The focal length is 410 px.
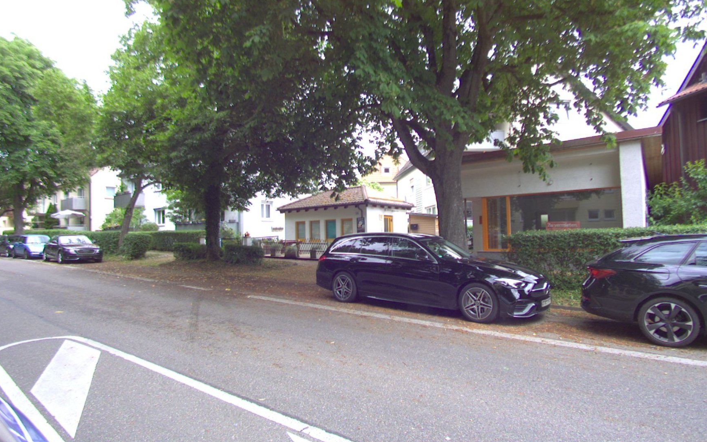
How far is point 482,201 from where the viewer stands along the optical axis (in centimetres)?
1497

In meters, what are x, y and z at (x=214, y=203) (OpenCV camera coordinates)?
(-5.71, -0.69, 16.60)

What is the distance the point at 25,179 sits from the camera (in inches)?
1311

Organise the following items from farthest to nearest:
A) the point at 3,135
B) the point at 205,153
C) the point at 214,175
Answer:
the point at 3,135
the point at 214,175
the point at 205,153

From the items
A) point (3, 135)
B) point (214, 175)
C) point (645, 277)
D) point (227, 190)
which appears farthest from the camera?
point (3, 135)

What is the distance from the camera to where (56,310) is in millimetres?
7668

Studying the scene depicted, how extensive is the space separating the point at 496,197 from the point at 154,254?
21263 millimetres

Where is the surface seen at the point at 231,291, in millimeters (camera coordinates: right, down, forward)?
(-3031, 1700, 10049)

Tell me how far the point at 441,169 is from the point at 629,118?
3978 mm

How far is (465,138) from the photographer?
991 centimetres

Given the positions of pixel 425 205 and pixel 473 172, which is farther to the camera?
pixel 425 205

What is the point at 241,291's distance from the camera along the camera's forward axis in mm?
10127

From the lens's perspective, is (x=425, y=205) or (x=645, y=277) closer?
(x=645, y=277)

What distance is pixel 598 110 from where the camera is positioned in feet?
25.9

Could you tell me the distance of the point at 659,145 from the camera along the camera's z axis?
12.2 meters

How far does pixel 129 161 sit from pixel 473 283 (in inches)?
480

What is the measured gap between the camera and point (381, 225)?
22.0 meters

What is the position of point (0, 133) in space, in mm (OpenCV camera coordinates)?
(-25819, -6198, 29164)

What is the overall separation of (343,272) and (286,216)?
16.7 metres

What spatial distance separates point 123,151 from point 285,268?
22.7ft

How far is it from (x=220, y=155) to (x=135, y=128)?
2.83 m

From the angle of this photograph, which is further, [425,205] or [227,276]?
[425,205]

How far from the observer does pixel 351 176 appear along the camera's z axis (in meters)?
16.4
